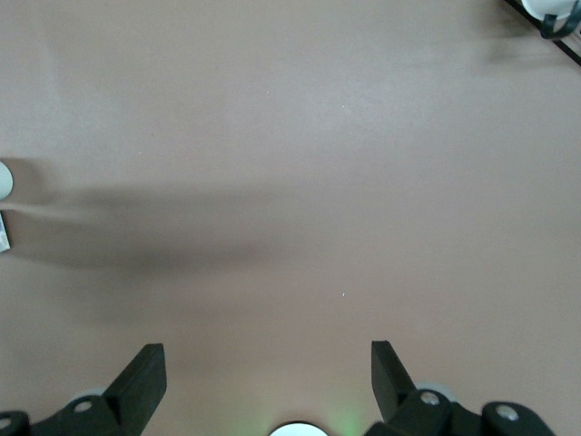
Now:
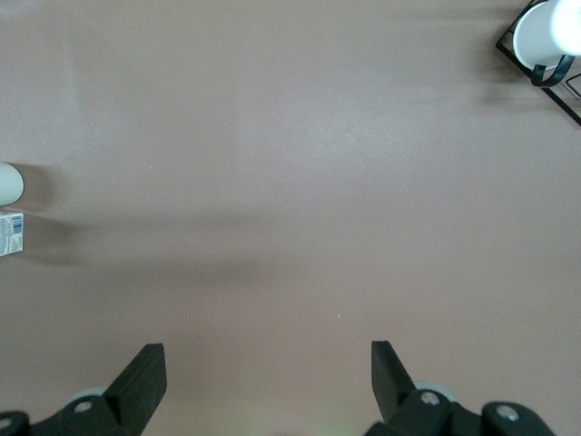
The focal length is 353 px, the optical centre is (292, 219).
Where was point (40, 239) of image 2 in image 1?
[35, 233]
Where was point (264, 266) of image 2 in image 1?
[264, 249]
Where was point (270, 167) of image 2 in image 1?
[263, 145]
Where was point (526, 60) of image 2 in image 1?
[534, 10]
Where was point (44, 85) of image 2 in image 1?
[21, 73]
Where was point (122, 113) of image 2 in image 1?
[105, 98]
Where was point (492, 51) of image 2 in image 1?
[497, 2]
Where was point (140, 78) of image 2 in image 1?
[120, 59]
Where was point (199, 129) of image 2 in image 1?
[186, 110]
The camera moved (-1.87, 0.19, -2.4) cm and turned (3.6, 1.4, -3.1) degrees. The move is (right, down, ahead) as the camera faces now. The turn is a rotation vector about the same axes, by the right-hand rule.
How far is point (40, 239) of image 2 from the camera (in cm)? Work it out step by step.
In image 1: (35, 233)
Lens distortion: small
Without the rotation = (35, 233) rotated by (-3.6, -1.4, 3.1) degrees = (20, 241)
Parallax in x = 20 − 40 = -20 px
Pixels from centre = 20 − 292 = -272 px
Depth = (focal length × move right − pixels from centre × move ahead) / parallax = (353 × (-1.87) − (-272) × (-2.4)) / (-20) = (-660.11 − 652.8) / (-20) = -1312.91 / (-20) = 65.6 cm
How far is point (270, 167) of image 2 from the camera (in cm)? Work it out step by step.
In image 1: (263, 145)
Lens distortion: small
Without the rotation = (263, 145) rotated by (-3.6, -1.4, 3.1) degrees = (258, 166)
Parallax in x = 258 − 270 = -12 px
Pixels from centre = 258 − 292 = -34 px
Depth = (focal length × move right − pixels from centre × move ahead) / parallax = (353 × (-1.87) − (-34) × (-2.4)) / (-12) = (-660.11 − 81.6) / (-12) = -741.71 / (-12) = 61.8 cm
